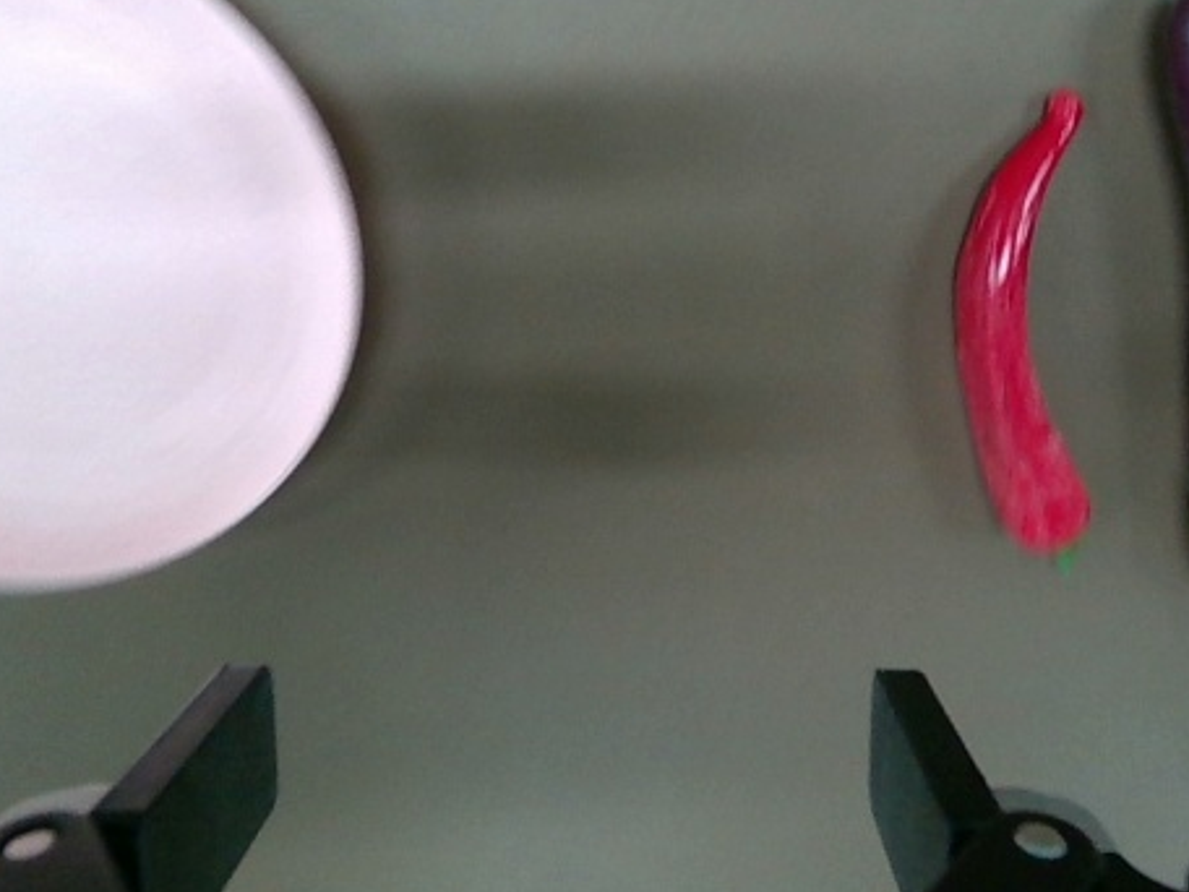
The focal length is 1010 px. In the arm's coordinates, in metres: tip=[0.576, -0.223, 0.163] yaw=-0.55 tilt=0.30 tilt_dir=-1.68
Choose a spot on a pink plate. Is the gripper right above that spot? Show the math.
Pink plate: at (84, 277)
Where the gripper would land: (536, 318)
Gap right in the image ≈ -0.132 m
Gap up in the image ≈ 0.024 m
Image right, in the arm's axes = (cos(yaw), sin(yaw)) = (cos(-0.55), sin(-0.55)) = (0.853, -0.523)
Image up, in the arm's axes = (-sin(yaw), cos(yaw)) = (0.523, 0.853)
Move = gap right × image right + gap up × image up = -0.132 × (0.853, -0.523) + 0.024 × (0.523, 0.853) = (-0.100, 0.090) m
Goal = tip + move = (0.576, -0.223) + (-0.100, 0.090) = (0.476, -0.133) m
Distance to move = √((-0.100)² + 0.090²) = 0.135 m
Lined up (within 0.02 m)? 0.135 ≥ 0.02, so no
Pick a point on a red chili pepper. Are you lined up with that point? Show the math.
Red chili pepper: at (1033, 481)
Where the gripper would land: (536, 318)
Gap right in the image ≈ 0.166 m
Gap up in the image ≈ -0.062 m
Image right, in the arm's axes = (cos(yaw), sin(yaw)) = (cos(-0.55), sin(-0.55)) = (0.853, -0.523)
Image up, in the arm's axes = (-sin(yaw), cos(yaw)) = (0.523, 0.853)
Move = gap right × image right + gap up × image up = 0.166 × (0.853, -0.523) + (-0.062) × (0.523, 0.853) = (0.109, -0.140) m
Goal = tip + move = (0.576, -0.223) + (0.109, -0.140) = (0.685, -0.363) m
Distance to move = √(0.109² + (-0.140)²) = 0.177 m
Lined up (within 0.02 m)? 0.177 ≥ 0.02, so no
